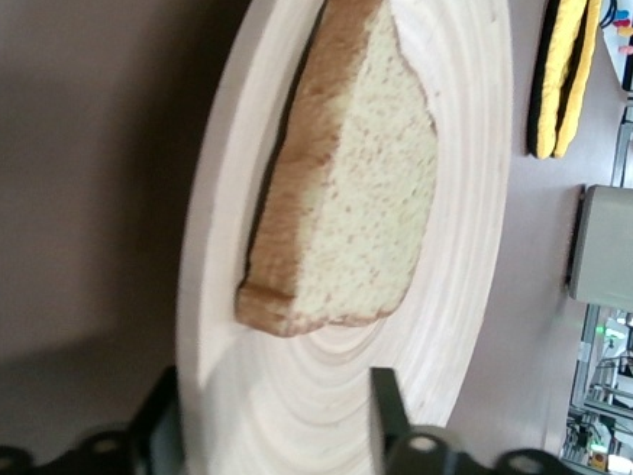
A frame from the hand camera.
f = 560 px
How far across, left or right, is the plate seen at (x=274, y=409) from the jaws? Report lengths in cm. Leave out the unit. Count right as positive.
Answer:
-0.5
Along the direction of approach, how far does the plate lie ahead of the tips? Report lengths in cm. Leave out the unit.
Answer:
3.6
